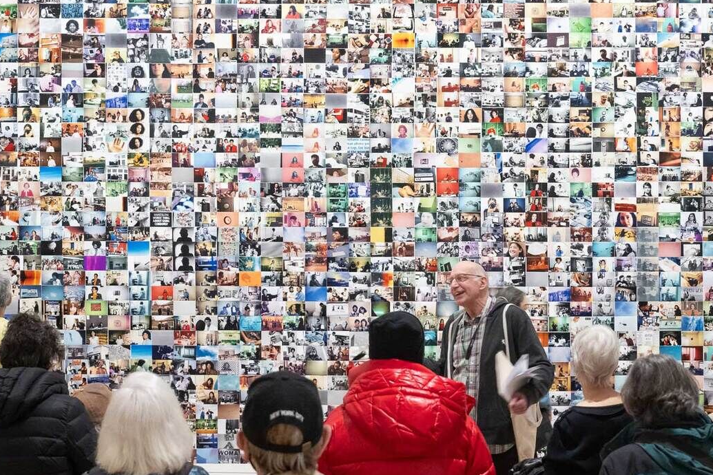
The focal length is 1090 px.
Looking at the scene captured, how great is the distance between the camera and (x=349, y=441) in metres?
3.63

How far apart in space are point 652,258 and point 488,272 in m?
1.18

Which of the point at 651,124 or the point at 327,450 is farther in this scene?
the point at 651,124

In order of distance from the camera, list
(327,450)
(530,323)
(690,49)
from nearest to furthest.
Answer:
(327,450) < (530,323) < (690,49)

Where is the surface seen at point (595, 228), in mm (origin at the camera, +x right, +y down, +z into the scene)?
(1702, -66, 7680)

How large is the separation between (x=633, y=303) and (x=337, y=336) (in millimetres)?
2117

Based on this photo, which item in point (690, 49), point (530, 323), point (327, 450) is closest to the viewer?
point (327, 450)

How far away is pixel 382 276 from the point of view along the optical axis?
7.76 meters

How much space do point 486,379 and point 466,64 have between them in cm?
289

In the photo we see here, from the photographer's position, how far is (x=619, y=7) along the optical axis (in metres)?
7.65

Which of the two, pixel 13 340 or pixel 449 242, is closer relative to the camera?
pixel 13 340

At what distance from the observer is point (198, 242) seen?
7829mm

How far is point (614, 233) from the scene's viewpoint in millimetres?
7677

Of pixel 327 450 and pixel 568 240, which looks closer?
pixel 327 450

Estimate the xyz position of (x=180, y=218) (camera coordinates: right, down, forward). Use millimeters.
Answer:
(-1244, -137, 7840)

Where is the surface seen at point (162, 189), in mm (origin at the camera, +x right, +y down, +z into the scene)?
(-1372, -343, 7846)

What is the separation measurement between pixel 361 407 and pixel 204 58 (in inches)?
185

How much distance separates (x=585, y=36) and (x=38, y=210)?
13.4ft

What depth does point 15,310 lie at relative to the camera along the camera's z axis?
25.8 ft

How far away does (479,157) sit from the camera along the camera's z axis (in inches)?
304

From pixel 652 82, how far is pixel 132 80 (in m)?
3.71

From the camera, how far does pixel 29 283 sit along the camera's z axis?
25.9ft

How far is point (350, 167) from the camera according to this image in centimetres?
777
